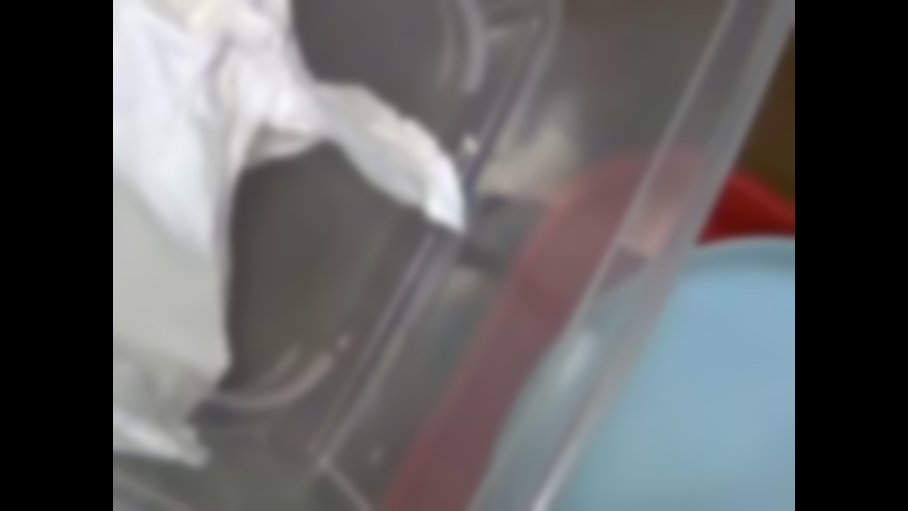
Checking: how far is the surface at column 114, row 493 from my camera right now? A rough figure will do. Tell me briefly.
Its depth is about 19 centimeters.

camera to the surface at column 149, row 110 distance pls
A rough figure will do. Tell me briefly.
I'd estimate 25 centimeters.

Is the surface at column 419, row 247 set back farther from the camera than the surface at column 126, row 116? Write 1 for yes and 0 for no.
1

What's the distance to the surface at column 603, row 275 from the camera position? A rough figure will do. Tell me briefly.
About 24 centimeters.

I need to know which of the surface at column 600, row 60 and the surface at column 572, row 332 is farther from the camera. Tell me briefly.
I'd go with the surface at column 600, row 60.

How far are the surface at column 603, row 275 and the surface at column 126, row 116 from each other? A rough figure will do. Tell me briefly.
Best guess: 12 centimeters.

